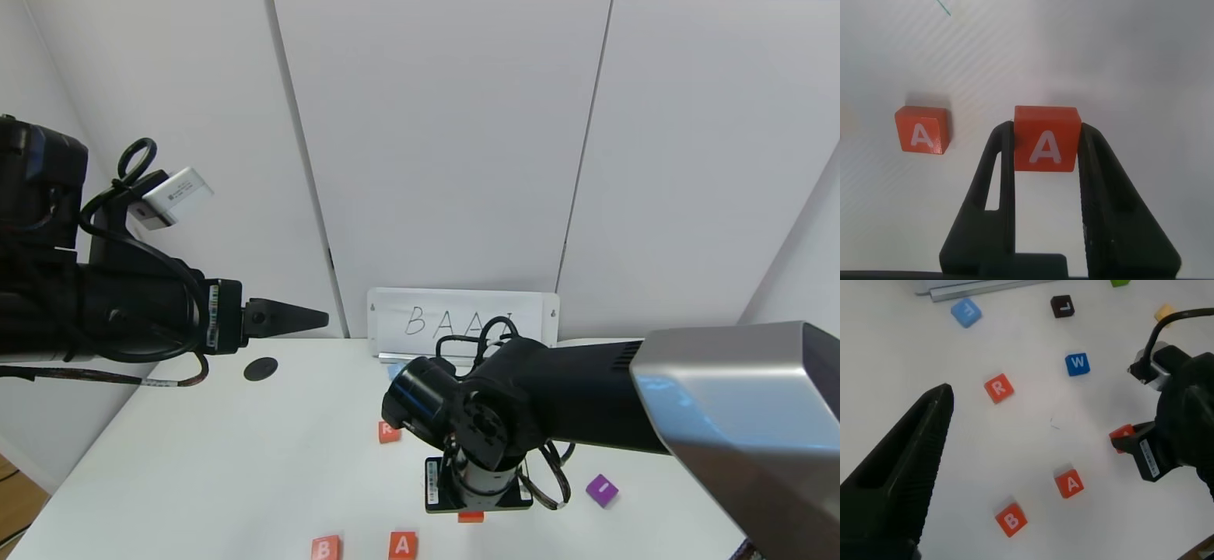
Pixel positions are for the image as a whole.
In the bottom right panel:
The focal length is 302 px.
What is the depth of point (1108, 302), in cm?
50.9
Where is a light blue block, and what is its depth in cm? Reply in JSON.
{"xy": [965, 311], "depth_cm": 41.2}
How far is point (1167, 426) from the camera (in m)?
0.23
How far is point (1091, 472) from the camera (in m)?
0.44
